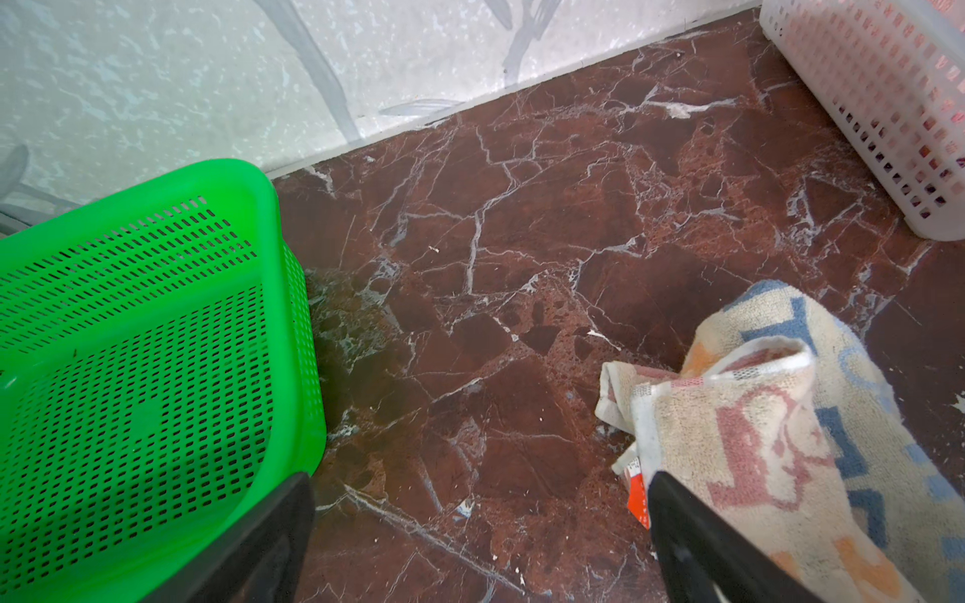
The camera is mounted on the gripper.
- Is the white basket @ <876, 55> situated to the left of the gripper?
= No.
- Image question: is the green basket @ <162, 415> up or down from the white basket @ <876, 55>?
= down
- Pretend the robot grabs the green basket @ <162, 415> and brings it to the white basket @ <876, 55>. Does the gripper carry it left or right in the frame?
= right
